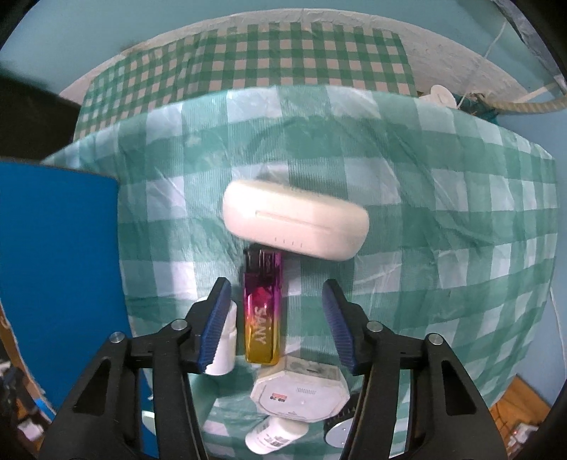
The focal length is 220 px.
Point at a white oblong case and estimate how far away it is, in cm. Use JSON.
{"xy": [296, 225], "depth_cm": 9.3}
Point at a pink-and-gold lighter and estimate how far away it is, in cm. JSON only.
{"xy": [263, 311], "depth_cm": 12.4}
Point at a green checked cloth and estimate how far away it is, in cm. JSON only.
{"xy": [443, 219], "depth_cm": 11.7}
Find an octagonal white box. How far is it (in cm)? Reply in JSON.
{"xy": [301, 391], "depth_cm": 11.4}
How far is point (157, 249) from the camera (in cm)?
14.0
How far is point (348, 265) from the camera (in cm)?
12.7
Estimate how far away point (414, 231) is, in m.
0.120
